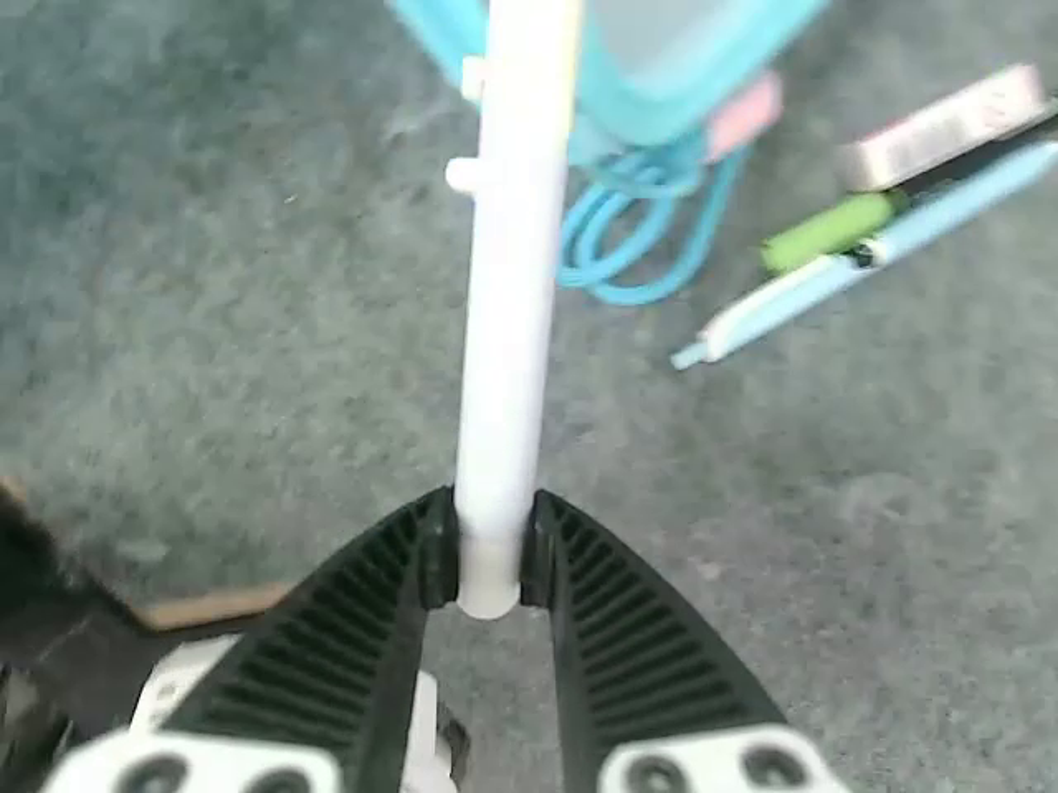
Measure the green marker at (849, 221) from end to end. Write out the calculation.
Real size ≈ 4.8 cm
Endpoints: (766, 265), (903, 194)
Apparent size = √((903 - 766)² + (265 - 194)²) = 154 px
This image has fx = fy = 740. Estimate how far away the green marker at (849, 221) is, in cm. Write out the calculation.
Distance = focal length · real size / apparent size = 740 · 4.8 / 154 = 23.1 cm
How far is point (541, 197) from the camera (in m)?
0.108
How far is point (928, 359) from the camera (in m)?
0.255
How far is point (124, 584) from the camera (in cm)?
24.0
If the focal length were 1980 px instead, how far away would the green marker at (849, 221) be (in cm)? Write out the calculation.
Distance = focal length · real size / apparent size = 1980 · 4.8 / 154 = 61.7 cm
